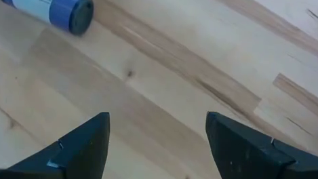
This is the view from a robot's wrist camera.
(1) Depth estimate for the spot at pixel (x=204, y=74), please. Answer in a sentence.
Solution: It's about 8.0 inches away.
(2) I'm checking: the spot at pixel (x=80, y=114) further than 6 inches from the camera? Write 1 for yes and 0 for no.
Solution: 1
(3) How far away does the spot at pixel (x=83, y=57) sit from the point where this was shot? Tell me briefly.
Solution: 7.9 inches.
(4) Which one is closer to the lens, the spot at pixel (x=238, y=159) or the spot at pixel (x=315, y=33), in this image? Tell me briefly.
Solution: The spot at pixel (x=238, y=159), by the look of it.
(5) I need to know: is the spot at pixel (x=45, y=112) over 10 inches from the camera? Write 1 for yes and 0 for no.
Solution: 0
